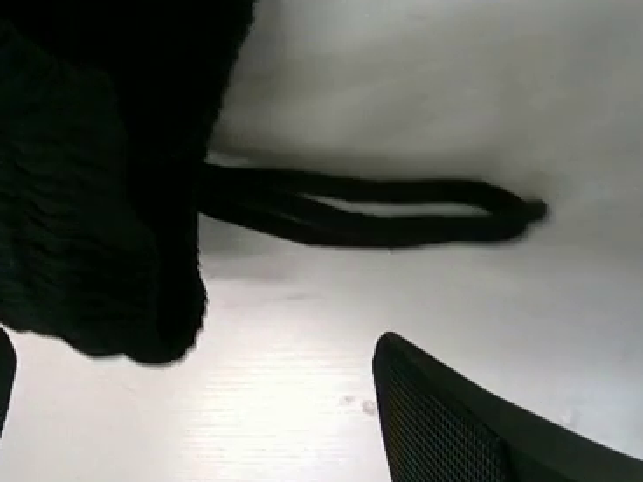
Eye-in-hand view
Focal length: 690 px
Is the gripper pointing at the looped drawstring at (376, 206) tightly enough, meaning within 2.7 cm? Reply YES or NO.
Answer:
NO
